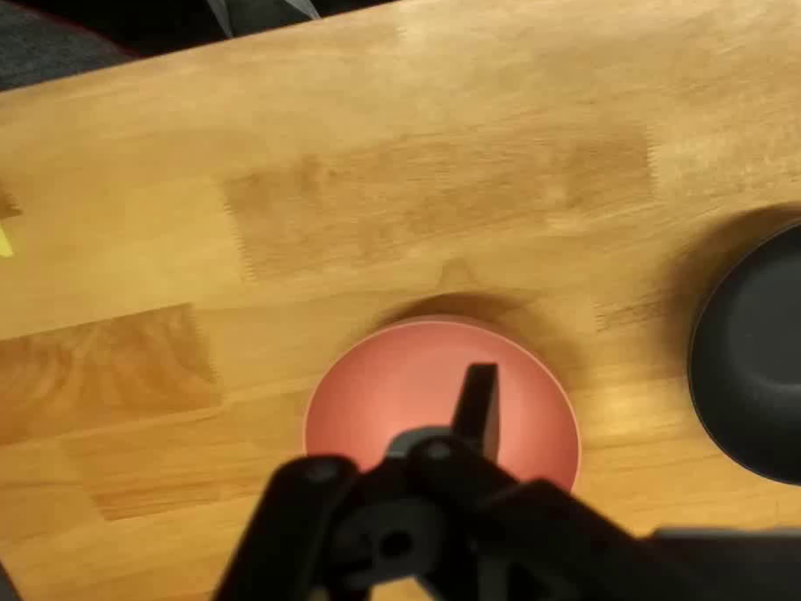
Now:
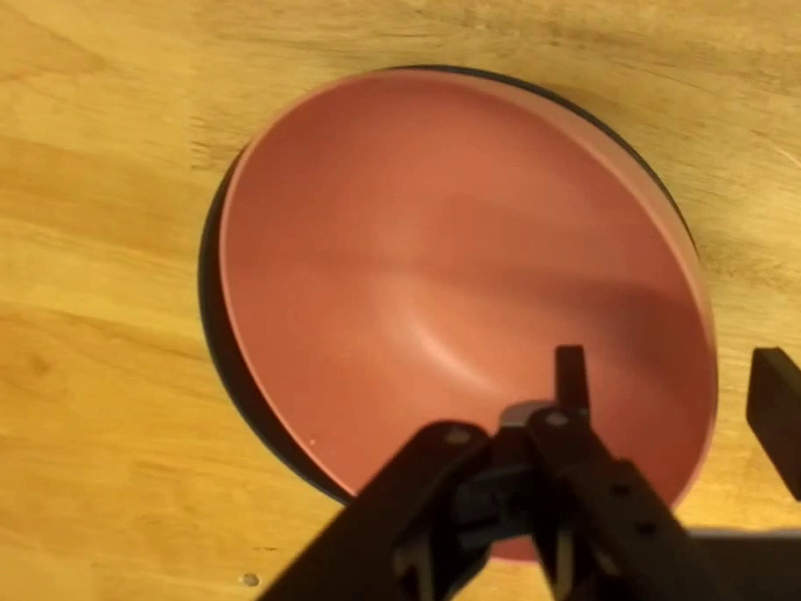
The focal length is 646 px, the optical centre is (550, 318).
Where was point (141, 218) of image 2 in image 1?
[573, 373]
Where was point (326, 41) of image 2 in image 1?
[662, 232]
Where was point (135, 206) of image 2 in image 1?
[568, 367]
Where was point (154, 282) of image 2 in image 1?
[586, 408]
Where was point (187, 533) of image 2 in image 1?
hidden
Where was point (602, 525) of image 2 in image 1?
on the gripper
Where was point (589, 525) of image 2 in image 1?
on the gripper
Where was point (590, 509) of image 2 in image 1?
on the gripper
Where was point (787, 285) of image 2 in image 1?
out of view
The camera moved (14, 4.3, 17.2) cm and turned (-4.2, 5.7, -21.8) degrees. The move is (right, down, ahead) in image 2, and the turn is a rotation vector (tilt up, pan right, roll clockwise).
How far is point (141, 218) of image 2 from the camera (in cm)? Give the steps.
Match in image 1: (573, 373)
Lens distortion: small
With the camera's turn undone = (573, 373) rotated by (4.2, -5.7, 21.8) degrees = (497, 319)
Parallax in x = 497 - 141 = 356 px
Pixels from centre = 497 - 550 = -53 px
Depth = (focal length * move right - pixels from centre * move ahead) / parallax = (646 * 14 - (-53) * 17.2) / 356 = (9044 - (-911.6)) / 356 = 9955.6 / 356 = 28.0 cm
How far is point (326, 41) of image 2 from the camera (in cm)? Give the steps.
Match in image 1: (662, 232)
Lens distortion: small
With the camera's turn undone = (662, 232) rotated by (4.2, -5.7, 21.8) degrees = (632, 222)
Parallax in x = 632 - 326 = 306 px
Pixels from centre = 632 - 550 = 82 px
Depth = (focal length * move right - pixels from centre * move ahead) / parallax = (646 * 14 - 82 * 17.2) / 306 = (9044 - 1410.4) / 306 = 7633.6 / 306 = 24.9 cm
